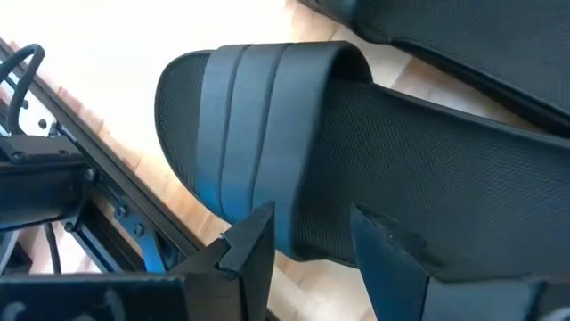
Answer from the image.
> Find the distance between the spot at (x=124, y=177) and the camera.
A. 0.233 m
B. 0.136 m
A
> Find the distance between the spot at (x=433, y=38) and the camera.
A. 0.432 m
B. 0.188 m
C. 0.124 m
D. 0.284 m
C
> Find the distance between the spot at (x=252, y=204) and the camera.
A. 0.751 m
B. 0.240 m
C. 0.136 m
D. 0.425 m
C
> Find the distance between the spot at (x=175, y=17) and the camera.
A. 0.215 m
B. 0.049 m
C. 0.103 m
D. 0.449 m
A
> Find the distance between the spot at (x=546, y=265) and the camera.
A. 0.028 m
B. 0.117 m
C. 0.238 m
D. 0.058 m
B
